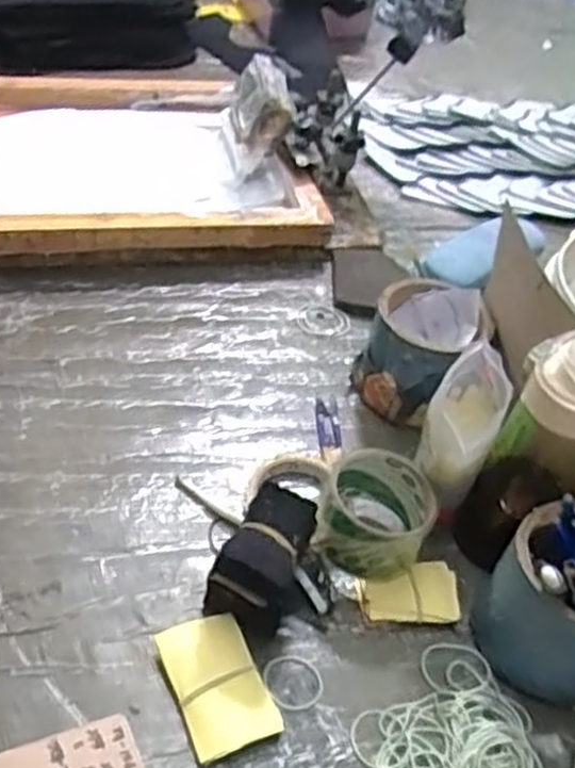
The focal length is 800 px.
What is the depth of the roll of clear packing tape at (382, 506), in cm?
64.5
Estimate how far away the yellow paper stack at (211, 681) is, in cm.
56.7
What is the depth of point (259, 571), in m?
0.569
